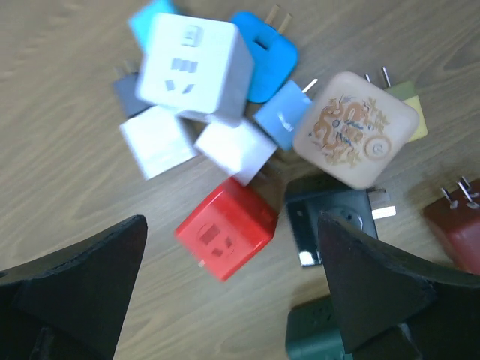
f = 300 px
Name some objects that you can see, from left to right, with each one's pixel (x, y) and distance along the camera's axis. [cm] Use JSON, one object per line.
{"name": "black power adapter", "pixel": [124, 88], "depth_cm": 25.1}
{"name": "light blue power adapter", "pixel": [140, 23], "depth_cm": 23.5}
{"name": "white power adapter", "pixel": [158, 141], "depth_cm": 25.2}
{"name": "white power adapter", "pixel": [202, 69], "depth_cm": 18.0}
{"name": "red power adapter", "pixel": [233, 223], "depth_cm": 22.1}
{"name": "white power adapter", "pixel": [241, 151], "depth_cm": 24.2}
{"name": "light blue power adapter", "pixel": [275, 57], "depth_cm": 23.2}
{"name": "light blue power adapter", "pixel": [280, 117], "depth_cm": 23.0}
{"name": "dark green power adapter", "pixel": [313, 331], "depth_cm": 24.5}
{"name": "yellow green power adapter", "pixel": [405, 91], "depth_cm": 23.0}
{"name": "red power adapter", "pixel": [454, 220], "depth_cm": 20.7}

